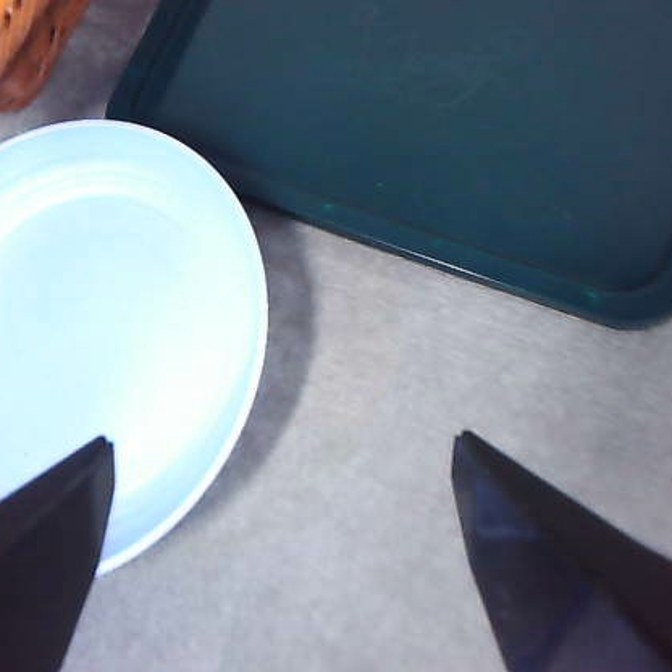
Determine the vertical component, in the gripper camera image, of the flat black tray at [464, 91]'s offset from the gripper's pointing line. Use mm.
Answer:
up 36
Say whether the arm needs to shift left or right to align with the light blue plate at [62, 323].
Answer:
left
Do we move right or left to line up with the flat black tray at [464, 91]?
Answer:
right
Is the flat black tray at [464, 91] beyond where the jaws end up after a 100 mm advance along their pointing direction? Reply YES or NO.
Answer:
YES
For this image, determine the depth of the light blue plate at [62, 323]. Use mm.
Answer:
332
